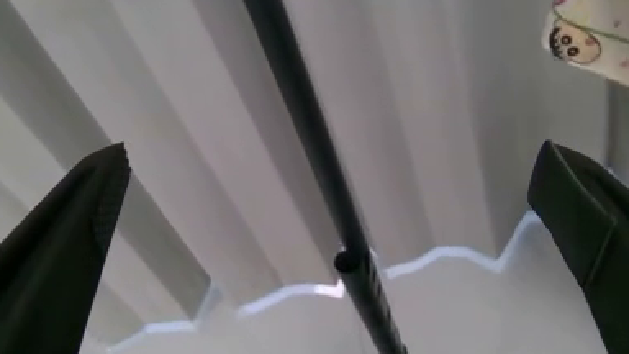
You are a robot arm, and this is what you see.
what is distance of point (107, 330) to the camera
Measure in millimeters. Tell me briefly.
I'd estimate 1305 mm.

what is distance of point (624, 248) to the camera
Measure in millimeters. Tell me briefly.
I'd estimate 164 mm.

what is distance of point (181, 245) to the camera
Measure in millimeters. Tell me briefly.
I'd estimate 1202 mm.

what is distance of point (223, 302) to the camera
Measure in millimeters. Tell me briefly.
I'd estimate 1314 mm.

what is distance of point (416, 166) to the camera
Measure in millimeters. Tell me briefly.
I'd estimate 1110 mm.

what is distance of point (444, 149) to the camera
Measure in millimeters. Tell me briefly.
I'd estimate 1068 mm.

